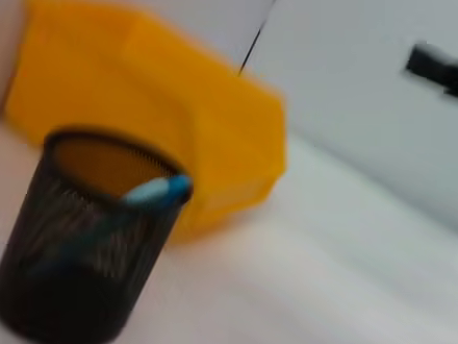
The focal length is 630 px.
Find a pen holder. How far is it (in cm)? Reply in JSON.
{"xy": [75, 303], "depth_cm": 34.6}
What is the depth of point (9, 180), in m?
0.478
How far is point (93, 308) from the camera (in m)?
0.351
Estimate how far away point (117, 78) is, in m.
0.491
